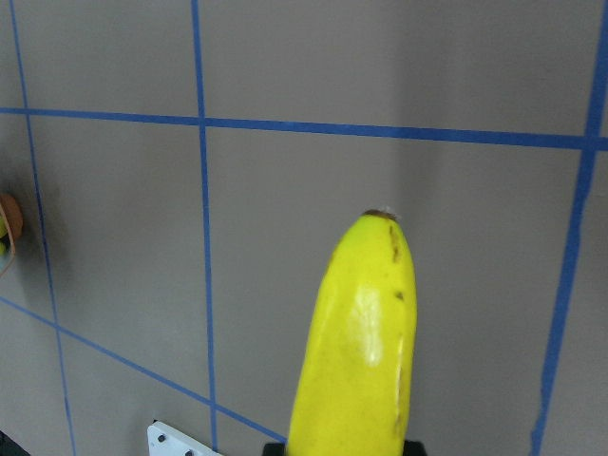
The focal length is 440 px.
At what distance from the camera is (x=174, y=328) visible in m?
0.639

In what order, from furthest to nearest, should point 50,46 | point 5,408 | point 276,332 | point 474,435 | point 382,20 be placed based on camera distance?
1. point 5,408
2. point 50,46
3. point 276,332
4. point 474,435
5. point 382,20

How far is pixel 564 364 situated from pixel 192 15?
512 millimetres

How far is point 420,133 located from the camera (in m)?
0.389

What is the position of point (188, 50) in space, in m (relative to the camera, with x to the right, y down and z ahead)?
(-0.135, -0.205, 0.511)

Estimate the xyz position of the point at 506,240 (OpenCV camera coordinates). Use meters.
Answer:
(0.171, 0.012, 0.370)

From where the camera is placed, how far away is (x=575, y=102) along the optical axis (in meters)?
0.323

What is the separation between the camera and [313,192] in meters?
0.462

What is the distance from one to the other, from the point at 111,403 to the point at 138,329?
202mm

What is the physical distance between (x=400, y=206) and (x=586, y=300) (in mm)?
168

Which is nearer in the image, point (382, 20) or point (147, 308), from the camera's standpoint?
point (382, 20)

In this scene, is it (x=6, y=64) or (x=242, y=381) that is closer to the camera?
(x=242, y=381)

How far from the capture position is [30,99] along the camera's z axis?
0.712 meters

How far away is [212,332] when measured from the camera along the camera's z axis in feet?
1.956

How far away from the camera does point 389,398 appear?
134mm

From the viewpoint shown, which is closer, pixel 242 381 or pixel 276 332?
pixel 276 332

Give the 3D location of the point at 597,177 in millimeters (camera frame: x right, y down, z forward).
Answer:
(219, -37, 326)

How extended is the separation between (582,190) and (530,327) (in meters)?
0.123

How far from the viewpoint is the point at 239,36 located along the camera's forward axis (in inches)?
18.46

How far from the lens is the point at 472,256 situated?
38.8 centimetres

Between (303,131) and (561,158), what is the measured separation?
23.5 cm

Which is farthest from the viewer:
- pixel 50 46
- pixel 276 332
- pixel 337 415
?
pixel 50 46

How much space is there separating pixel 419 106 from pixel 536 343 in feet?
0.747
